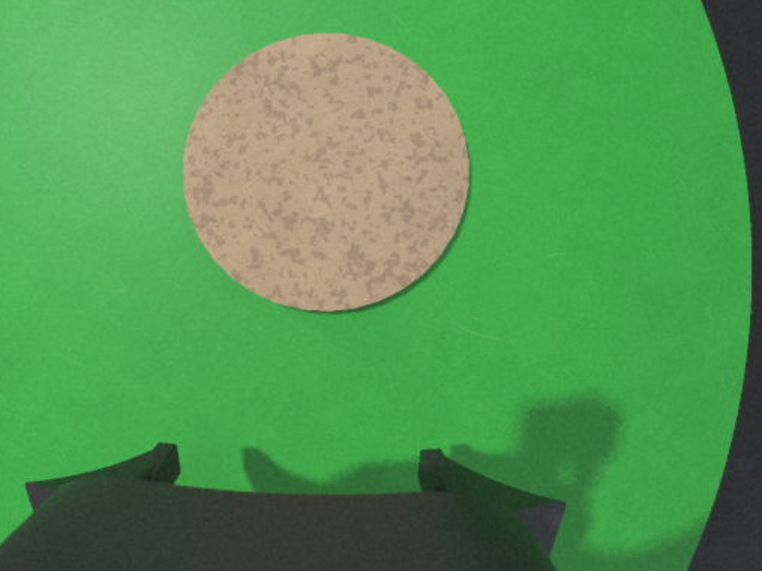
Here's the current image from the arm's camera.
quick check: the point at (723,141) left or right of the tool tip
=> right
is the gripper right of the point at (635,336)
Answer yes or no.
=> no
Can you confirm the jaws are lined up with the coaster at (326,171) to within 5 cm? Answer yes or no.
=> no
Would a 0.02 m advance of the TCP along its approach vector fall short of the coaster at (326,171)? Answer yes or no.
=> yes
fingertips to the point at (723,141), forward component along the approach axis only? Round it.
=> approximately 3 cm
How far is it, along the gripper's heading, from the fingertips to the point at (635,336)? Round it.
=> approximately 3 cm
